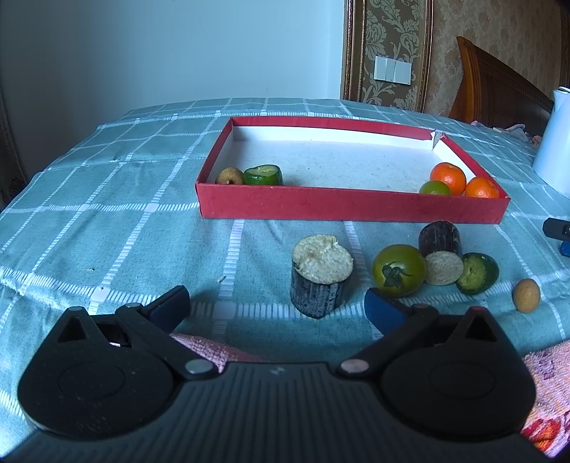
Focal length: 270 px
[INFO] the tablecloth at (107, 220) depth value: 0.21 m
[INFO] the cut stump at (321, 281) depth estimate: 0.13 m
[INFO] distance the tablecloth at (107, 220) to the green tomato at (399, 271): 0.24 m
[INFO] the green tomato at (399, 271) compared to the teal checked cloth at (107, 199), nearer: the green tomato
[INFO] pixel (279, 200) distance to camera: 0.20 m
[INFO] pixel (348, 156) distance from viewpoint: 0.31 m
